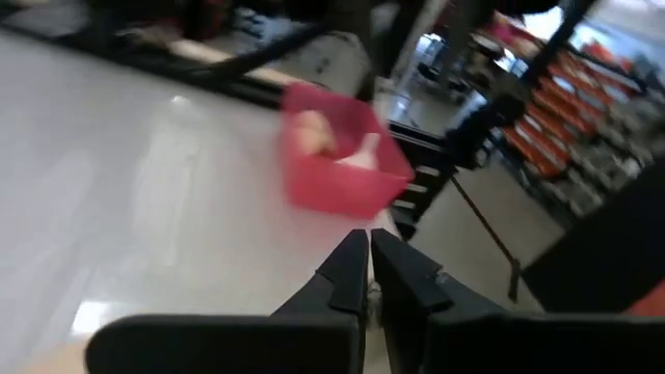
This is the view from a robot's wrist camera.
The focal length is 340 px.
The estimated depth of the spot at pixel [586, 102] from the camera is 311.1cm.
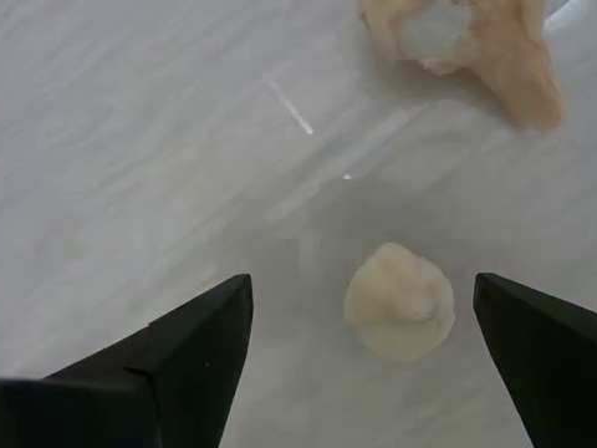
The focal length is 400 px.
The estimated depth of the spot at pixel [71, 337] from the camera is 15.5cm.
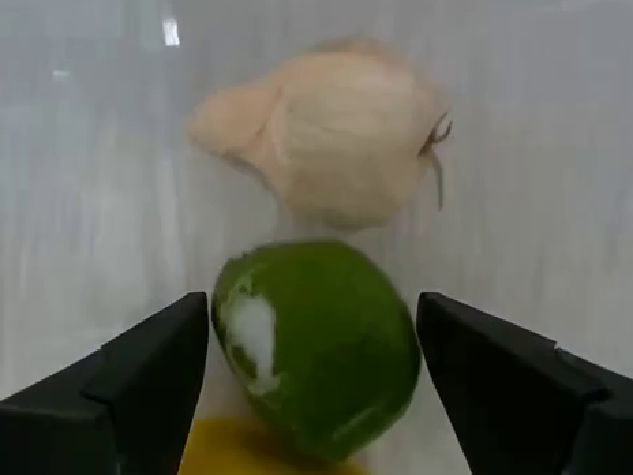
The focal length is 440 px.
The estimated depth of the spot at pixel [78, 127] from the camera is 13.4cm.
